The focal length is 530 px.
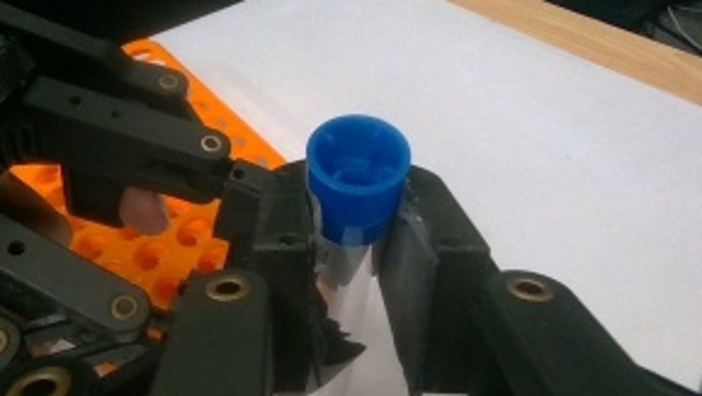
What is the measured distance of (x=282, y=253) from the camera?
6.5cm

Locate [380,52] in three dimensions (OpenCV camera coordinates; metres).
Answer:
(0.024, -0.123, 0.445)

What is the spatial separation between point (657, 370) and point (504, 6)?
390mm

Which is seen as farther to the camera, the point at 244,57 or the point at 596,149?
the point at 244,57

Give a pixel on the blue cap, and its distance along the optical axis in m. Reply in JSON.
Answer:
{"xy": [358, 173], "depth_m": 0.080}

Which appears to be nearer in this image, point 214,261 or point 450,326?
point 450,326

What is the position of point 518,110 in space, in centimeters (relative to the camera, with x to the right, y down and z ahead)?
(11.7, -6.2, 38.3)

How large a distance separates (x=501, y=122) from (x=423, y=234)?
320mm

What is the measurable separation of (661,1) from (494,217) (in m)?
1.707

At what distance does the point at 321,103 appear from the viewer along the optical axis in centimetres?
39.6

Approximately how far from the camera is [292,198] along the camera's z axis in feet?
0.257

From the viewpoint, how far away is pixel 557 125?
0.370 meters

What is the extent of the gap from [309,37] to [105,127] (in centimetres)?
36.7

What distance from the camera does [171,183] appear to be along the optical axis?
141 mm

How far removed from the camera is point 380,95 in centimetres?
40.0

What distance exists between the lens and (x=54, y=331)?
0.096 m

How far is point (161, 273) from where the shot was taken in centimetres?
22.8

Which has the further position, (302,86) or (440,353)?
(302,86)
